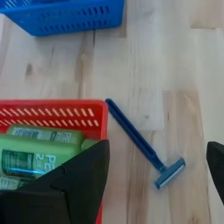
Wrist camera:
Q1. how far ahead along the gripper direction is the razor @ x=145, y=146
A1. 3.6 in

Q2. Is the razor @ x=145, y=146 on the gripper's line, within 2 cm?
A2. no

